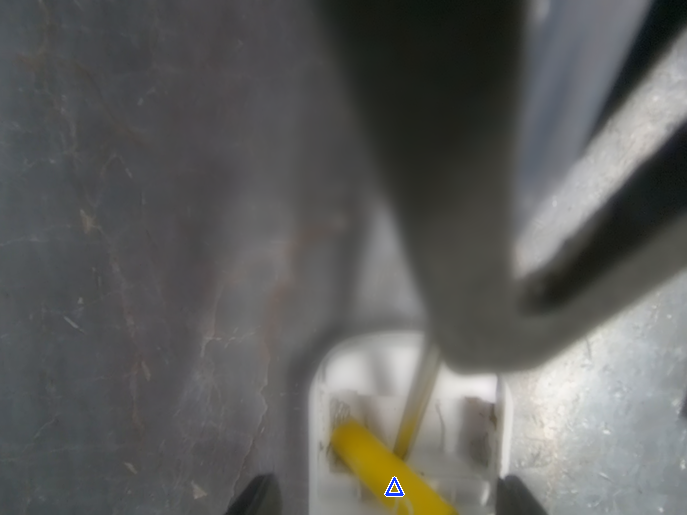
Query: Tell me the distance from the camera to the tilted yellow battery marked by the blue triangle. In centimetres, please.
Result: The camera is 9.3 centimeters from the tilted yellow battery marked by the blue triangle.
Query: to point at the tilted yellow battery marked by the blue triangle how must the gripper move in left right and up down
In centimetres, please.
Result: Jog 0.4 centimeters to the right and 0.4 centimeters up.
